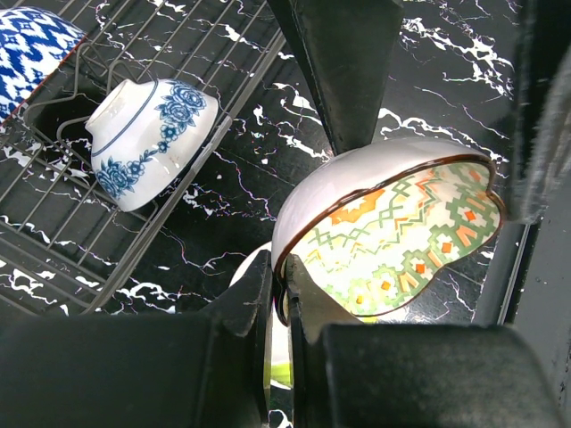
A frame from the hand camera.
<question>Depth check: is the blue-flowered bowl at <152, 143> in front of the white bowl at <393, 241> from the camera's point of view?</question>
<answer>no</answer>
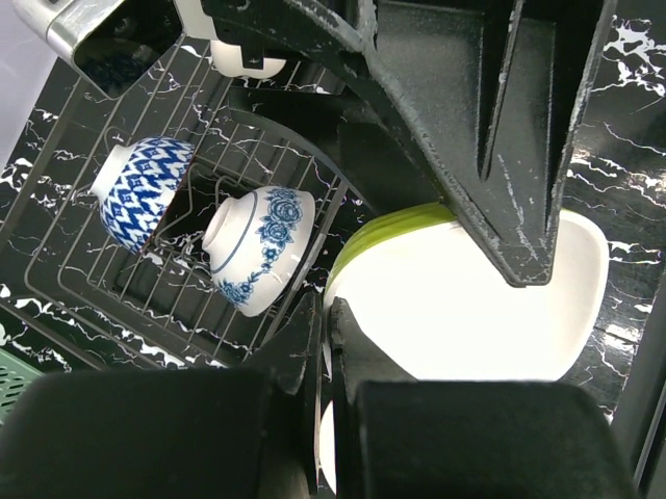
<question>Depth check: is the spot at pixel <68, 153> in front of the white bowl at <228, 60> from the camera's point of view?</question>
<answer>no</answer>
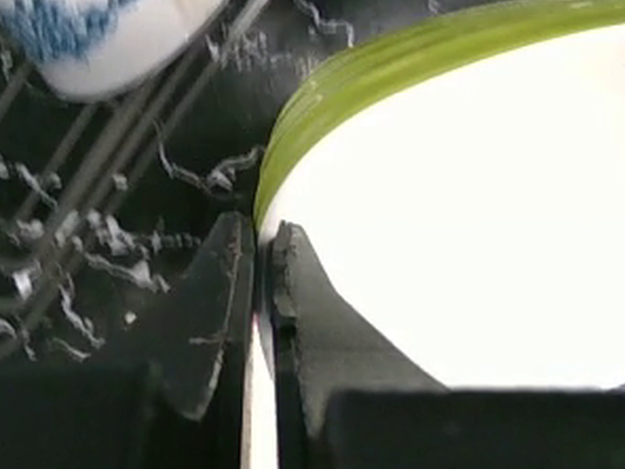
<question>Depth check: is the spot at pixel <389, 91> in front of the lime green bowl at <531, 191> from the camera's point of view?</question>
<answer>yes</answer>
